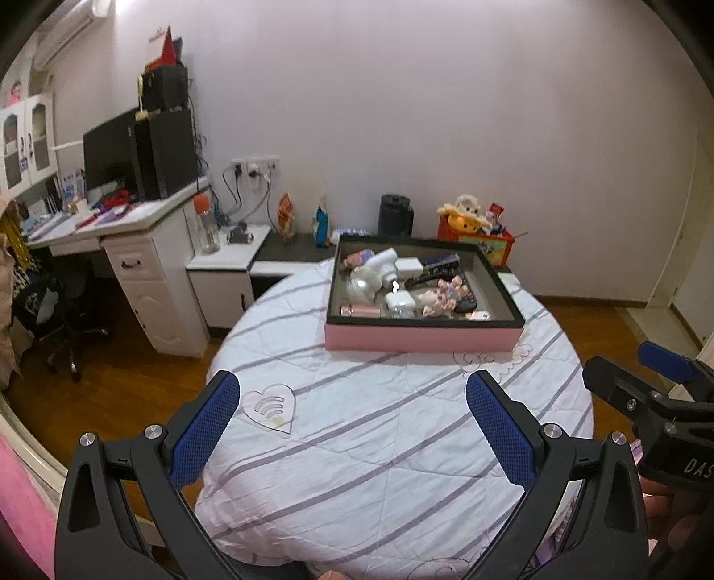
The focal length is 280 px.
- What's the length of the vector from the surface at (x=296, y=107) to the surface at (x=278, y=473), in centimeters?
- approx. 126.6 cm
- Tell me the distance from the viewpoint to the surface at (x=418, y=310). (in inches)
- approx. 16.7 in
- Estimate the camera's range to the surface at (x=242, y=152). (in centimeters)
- approx. 111.0 cm
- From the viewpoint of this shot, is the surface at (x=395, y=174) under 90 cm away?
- no
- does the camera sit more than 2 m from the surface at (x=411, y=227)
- no
